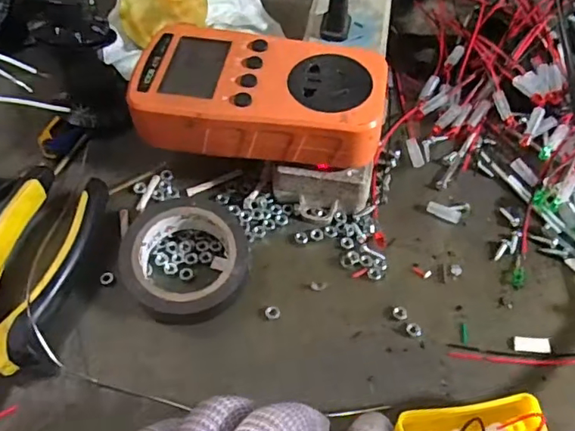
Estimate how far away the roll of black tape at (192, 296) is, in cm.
26.8
